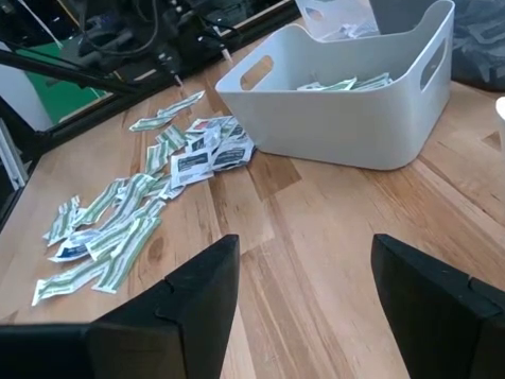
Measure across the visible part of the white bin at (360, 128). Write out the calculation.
True size: about 19.5 cm
Edges: (235, 114), (449, 79)
Size in the image = sqrt((449 - 235)^2 + (114 - 79)^2) = 217 px
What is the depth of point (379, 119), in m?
0.244
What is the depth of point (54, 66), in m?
0.612
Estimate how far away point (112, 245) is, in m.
0.353
